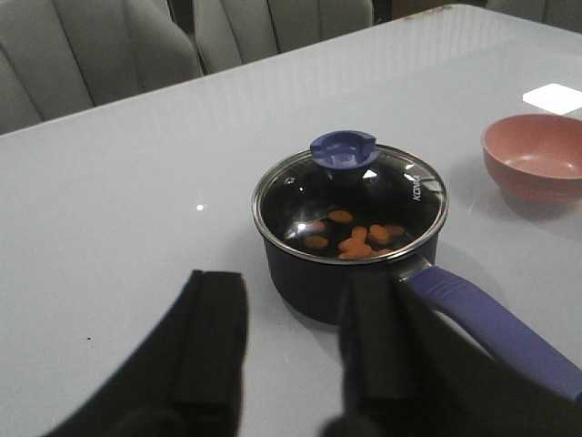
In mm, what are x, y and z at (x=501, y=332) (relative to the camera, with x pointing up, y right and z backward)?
(-82, 127, -273)

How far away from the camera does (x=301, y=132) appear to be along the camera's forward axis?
0.683 m

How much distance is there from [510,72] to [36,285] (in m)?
0.771

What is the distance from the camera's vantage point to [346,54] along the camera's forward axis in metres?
0.918

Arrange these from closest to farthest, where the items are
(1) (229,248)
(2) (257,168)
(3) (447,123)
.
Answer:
1. (1) (229,248)
2. (2) (257,168)
3. (3) (447,123)

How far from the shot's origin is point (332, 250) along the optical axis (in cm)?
36.8

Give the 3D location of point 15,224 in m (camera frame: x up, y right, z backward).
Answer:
(-0.033, -0.351, -0.570)

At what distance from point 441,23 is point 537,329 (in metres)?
0.812

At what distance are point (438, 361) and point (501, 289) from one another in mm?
373

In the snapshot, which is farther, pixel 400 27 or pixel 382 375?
pixel 400 27

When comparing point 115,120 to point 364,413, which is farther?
point 115,120

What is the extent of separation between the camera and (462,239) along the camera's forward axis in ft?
1.519

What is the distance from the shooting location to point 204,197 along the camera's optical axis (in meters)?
0.575

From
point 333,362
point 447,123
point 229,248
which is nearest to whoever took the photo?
point 333,362

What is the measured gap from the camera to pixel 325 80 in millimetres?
825

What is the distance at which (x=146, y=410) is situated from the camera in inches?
2.82

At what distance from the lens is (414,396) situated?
8.2cm

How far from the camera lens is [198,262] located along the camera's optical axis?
47.9 cm

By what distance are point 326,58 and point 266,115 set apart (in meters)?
0.247

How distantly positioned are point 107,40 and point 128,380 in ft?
3.677

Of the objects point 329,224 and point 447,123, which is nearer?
point 329,224

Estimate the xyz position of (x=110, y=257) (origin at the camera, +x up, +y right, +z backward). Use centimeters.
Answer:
(-6.6, -20.3, -50.3)

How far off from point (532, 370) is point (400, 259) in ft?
0.374
